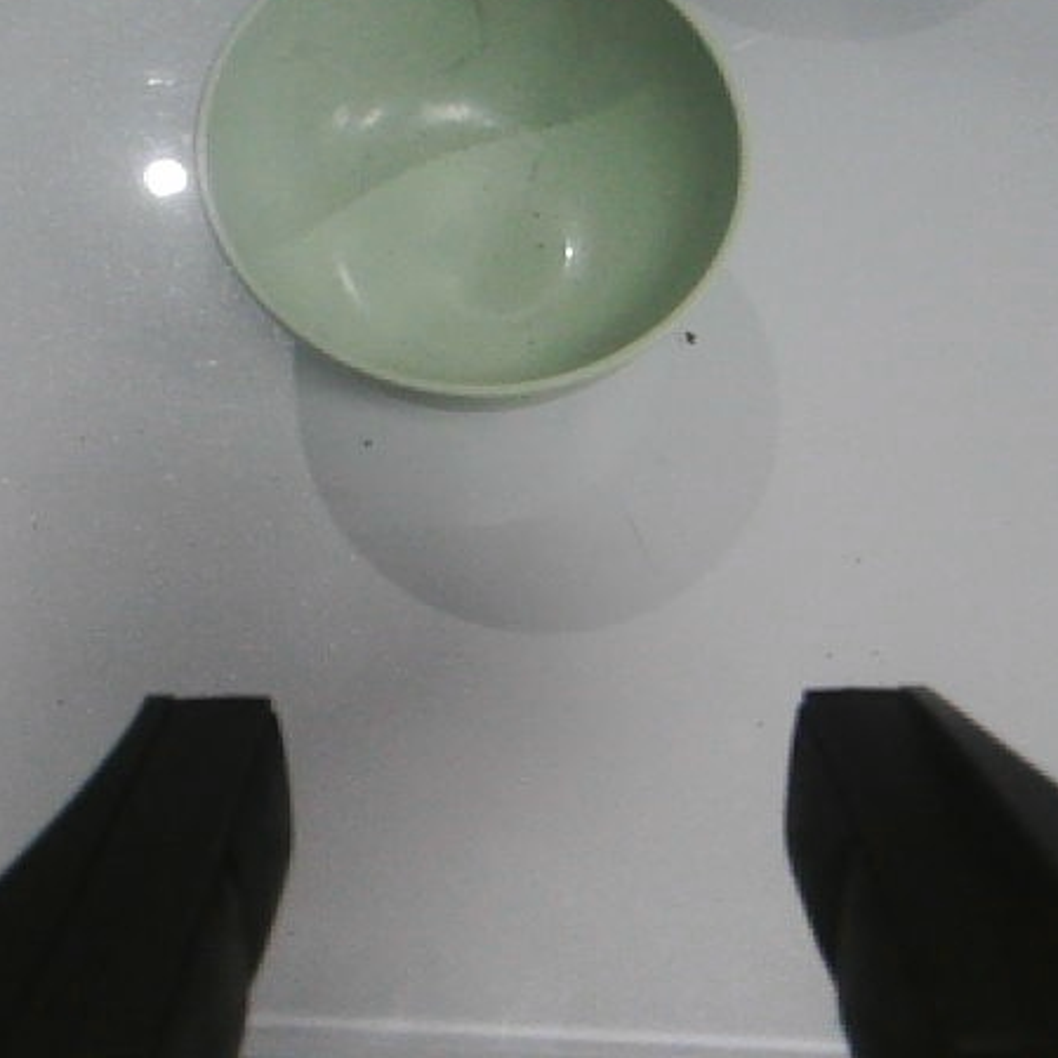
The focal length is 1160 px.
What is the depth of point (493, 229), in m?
0.344
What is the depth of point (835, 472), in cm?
33.1
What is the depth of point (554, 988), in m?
0.287
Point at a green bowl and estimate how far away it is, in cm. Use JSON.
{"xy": [470, 133], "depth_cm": 35.3}
